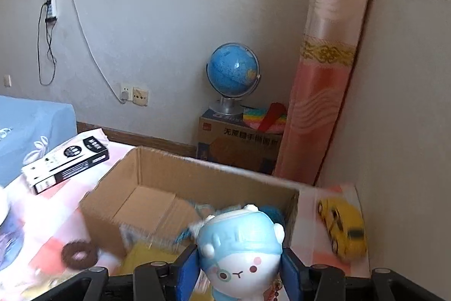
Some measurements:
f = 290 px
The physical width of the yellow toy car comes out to 5.3 cm.
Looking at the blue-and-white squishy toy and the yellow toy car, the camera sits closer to the blue-and-white squishy toy.
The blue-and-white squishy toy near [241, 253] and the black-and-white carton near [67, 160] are 41.6 cm apart.
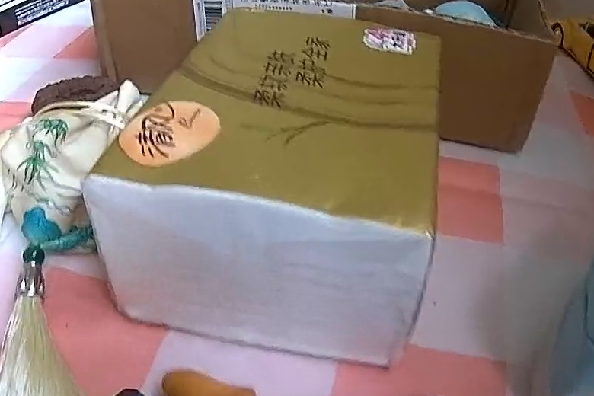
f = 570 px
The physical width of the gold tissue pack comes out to 9.0 cm.
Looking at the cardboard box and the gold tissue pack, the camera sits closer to the gold tissue pack.
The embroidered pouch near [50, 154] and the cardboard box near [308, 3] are 12.6 cm apart.
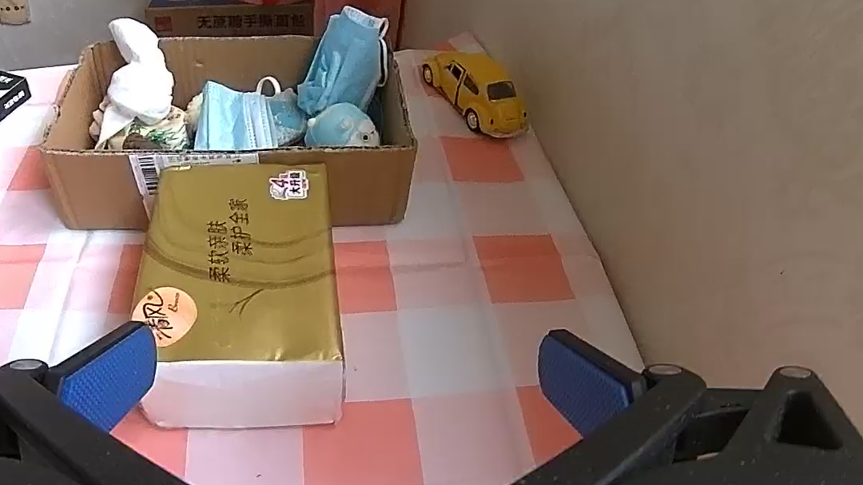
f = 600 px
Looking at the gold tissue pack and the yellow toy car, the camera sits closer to the gold tissue pack.
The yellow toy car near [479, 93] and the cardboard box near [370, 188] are 15.4 cm apart.
